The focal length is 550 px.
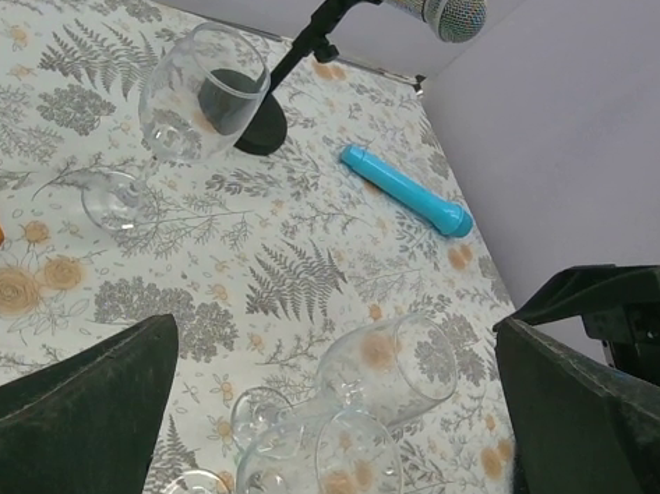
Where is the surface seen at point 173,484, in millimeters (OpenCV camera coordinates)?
(-120, 182, 414)

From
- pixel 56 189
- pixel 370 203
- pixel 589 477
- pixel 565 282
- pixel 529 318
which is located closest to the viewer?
pixel 589 477

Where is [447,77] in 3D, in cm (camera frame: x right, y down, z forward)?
(22.9, -32.9, 106.9)

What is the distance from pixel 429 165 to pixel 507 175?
14.6 cm

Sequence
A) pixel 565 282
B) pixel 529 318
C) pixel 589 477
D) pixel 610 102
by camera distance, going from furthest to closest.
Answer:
pixel 610 102 > pixel 565 282 > pixel 529 318 > pixel 589 477

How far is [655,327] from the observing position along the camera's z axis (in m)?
0.367

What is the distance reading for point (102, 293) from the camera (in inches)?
17.76

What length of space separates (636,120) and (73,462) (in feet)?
2.967

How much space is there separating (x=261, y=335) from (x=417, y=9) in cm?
33.2

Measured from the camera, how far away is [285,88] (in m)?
0.758

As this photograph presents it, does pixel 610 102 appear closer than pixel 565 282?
No

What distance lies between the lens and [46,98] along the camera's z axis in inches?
19.88

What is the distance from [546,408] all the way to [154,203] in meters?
0.473

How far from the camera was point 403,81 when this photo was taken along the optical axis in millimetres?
1022

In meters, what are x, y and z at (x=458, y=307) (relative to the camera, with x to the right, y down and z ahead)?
(0.186, 0.088, 0.785)

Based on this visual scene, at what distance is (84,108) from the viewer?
527 mm

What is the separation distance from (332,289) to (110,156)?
0.894 feet

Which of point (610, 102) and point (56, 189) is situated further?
point (610, 102)

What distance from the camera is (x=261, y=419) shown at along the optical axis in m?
0.490

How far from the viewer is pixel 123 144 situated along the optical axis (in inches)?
21.16

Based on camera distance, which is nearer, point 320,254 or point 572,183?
point 320,254

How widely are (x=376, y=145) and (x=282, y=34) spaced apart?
0.710 feet

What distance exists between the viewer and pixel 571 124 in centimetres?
88.1
